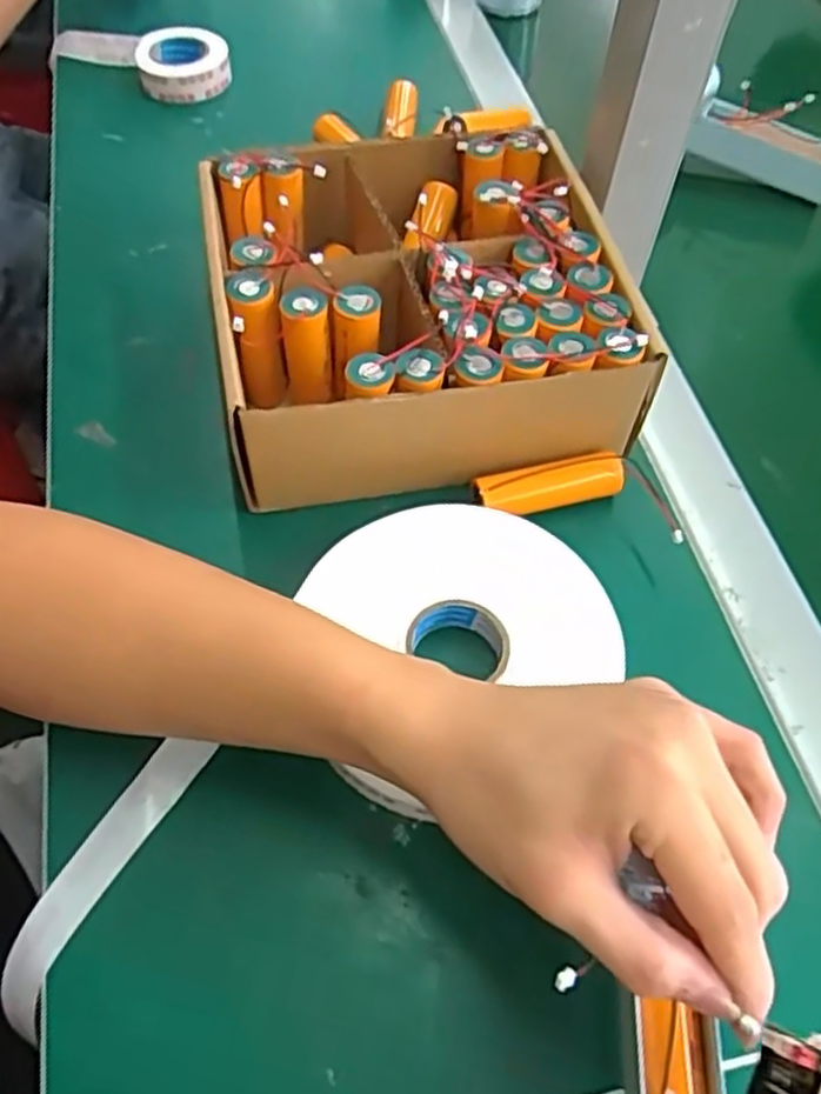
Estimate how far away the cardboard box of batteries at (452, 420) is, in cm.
43.6
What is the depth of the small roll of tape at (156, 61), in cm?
62.1
